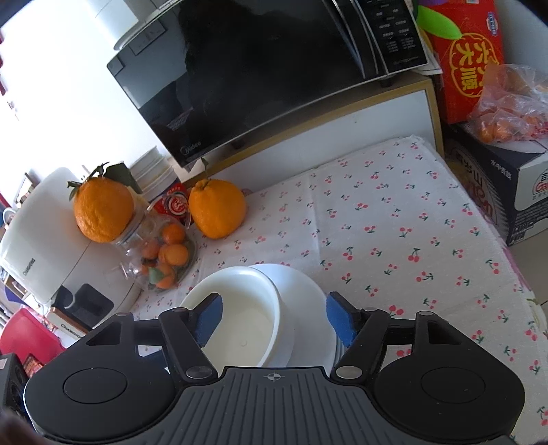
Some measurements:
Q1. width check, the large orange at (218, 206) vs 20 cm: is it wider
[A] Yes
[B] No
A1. B

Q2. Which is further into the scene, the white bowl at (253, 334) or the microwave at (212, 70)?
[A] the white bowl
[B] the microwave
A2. B

